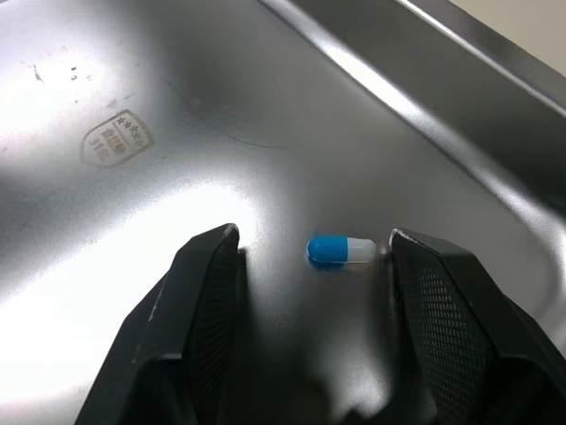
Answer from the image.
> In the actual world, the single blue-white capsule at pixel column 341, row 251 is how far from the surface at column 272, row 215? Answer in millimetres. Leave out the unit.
24
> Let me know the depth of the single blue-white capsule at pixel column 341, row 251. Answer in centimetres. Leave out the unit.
10.2
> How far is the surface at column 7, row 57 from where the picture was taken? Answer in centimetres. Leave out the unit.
14.4
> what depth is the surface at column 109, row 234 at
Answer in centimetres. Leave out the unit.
11.0
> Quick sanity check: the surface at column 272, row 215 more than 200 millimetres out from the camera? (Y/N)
N
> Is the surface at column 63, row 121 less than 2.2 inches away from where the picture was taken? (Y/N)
N
